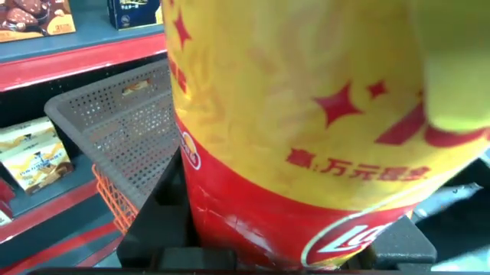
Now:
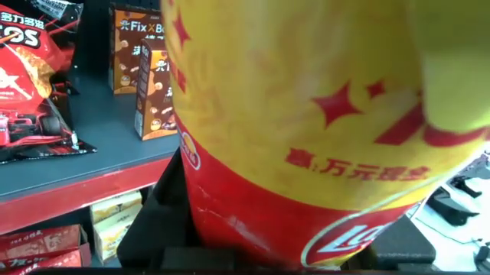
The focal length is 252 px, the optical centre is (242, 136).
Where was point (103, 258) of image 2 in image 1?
[24, 187]
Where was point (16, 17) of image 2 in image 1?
out of view
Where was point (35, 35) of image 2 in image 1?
out of view
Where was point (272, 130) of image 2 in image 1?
moved
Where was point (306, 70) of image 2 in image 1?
moved
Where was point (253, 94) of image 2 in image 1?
moved
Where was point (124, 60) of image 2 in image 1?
out of view
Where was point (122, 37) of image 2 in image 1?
out of view
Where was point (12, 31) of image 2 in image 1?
out of view
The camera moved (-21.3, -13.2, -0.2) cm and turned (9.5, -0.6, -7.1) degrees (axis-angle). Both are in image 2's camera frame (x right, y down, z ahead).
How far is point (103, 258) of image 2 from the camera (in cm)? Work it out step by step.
In image 1: (24, 187)
Lens distortion: small
Corrected for the turn = (24, 187) rotated by (-9.5, 0.6, 7.1) degrees = (13, 203)
Shift in x = 13 - 103 = -90 px
Pixels from centre = 13 - 242 = -229 px
Depth = (focal length × move right - pixels from centre × move ahead) / shift = (252 × (-21.3) - (-229) × (-0.2)) / (-90) = (-5367.6 - 45.8) / (-90) = -5413.4 / (-90) = 60.1 cm
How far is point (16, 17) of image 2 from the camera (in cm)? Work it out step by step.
In image 1: out of view, so can't triangulate
Depth ≈ 29.9 cm
